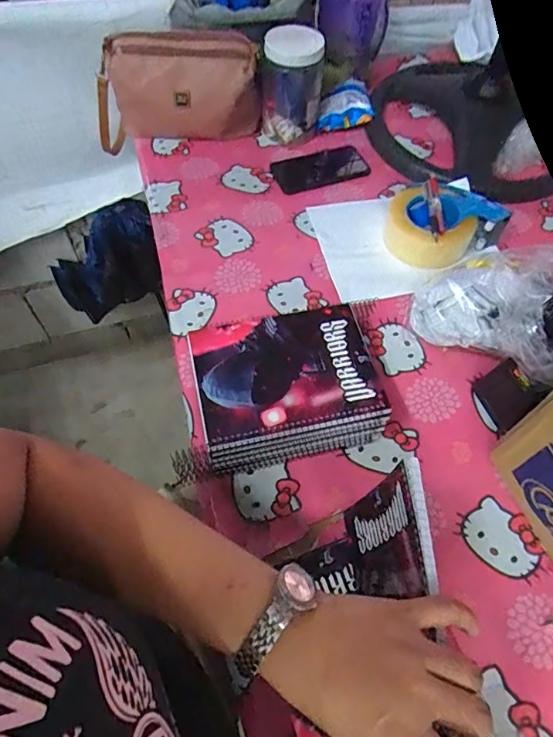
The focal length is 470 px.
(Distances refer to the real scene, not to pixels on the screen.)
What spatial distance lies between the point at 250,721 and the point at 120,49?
0.957m

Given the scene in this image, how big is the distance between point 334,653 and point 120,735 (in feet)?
0.401

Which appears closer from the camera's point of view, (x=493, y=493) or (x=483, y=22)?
(x=493, y=493)

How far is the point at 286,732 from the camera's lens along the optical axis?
0.416 metres

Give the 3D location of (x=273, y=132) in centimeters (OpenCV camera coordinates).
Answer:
(-0.5, -43.3, 86.1)

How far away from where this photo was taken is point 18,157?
95.6 centimetres

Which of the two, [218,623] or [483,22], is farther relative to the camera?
[483,22]

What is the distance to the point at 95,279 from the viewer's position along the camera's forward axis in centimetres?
108.8

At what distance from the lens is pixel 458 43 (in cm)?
100.3

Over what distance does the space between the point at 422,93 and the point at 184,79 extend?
0.470 meters

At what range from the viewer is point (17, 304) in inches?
47.63

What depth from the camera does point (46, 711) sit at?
0.183 meters

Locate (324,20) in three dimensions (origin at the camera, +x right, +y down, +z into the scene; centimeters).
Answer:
(8.9, -63.9, 86.3)

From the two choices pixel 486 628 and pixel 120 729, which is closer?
pixel 120 729

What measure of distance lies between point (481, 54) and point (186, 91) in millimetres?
652

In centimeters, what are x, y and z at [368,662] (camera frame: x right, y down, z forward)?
(5.2, 16.7, 26.6)

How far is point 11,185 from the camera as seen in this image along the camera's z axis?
38.48 inches

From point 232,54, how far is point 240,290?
1.349 feet

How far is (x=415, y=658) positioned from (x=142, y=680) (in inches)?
5.96

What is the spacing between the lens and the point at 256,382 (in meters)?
0.522

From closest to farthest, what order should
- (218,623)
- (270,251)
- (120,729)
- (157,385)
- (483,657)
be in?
(120,729)
(218,623)
(483,657)
(270,251)
(157,385)

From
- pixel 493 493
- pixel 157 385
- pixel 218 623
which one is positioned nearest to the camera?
pixel 218 623

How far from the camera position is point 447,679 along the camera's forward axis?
0.268 m
